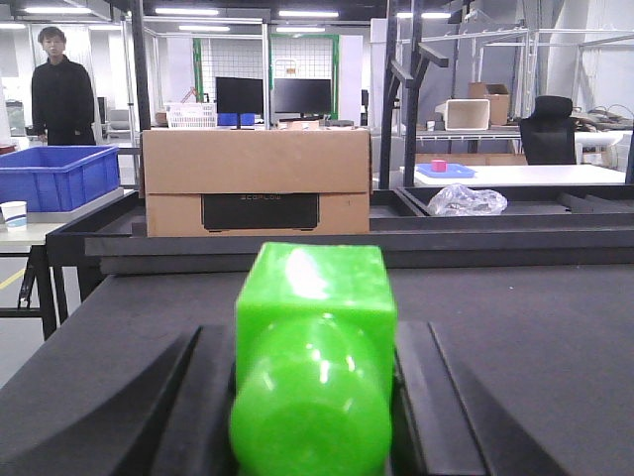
### The cardboard box — how wide is it in reality, in millimeters?
213 mm wide.

### Okay, and how long is the cardboard box, in millimeters?
That's around 449 mm.

### The cardboard box and the belt: which one is nearer to the camera?
That's the belt.

### Depth-wise, the glossy green block or the blue bin: which comes first?
Pretty sure it's the glossy green block.

